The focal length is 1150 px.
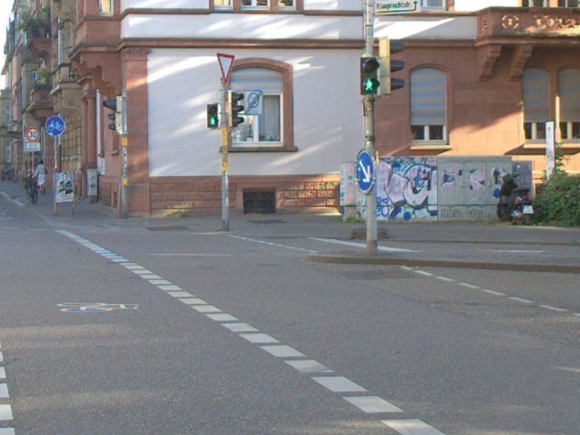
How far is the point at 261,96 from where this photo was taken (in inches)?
1349

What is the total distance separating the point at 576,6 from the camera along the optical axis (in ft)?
114

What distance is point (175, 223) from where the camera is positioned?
29.8m

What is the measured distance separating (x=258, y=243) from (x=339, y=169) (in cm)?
1147

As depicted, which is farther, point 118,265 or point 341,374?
point 118,265

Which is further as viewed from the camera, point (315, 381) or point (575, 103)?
point (575, 103)

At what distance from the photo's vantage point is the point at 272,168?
33.7 metres

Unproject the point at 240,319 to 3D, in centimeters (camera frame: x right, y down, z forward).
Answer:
(-49, 95, 1131)

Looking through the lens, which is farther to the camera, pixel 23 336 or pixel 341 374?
pixel 23 336

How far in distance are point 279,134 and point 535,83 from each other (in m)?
8.05

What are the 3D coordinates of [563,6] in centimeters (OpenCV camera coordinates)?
(797, -590, 3473)

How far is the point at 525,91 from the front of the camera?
118ft

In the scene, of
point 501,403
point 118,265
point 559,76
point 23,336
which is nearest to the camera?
point 501,403

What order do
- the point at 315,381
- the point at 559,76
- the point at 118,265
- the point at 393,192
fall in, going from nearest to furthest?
the point at 315,381 < the point at 118,265 < the point at 393,192 < the point at 559,76

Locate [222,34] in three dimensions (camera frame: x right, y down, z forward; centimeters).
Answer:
(-194, -502, 3316)

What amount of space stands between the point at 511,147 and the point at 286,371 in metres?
27.9

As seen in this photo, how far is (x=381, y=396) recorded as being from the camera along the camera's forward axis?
25.2ft

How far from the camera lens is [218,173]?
33332mm

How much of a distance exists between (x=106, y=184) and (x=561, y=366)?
29406mm

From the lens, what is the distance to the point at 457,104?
115 feet

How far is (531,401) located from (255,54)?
26.5 meters

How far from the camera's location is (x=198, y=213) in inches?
1303

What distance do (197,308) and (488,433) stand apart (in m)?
5.74
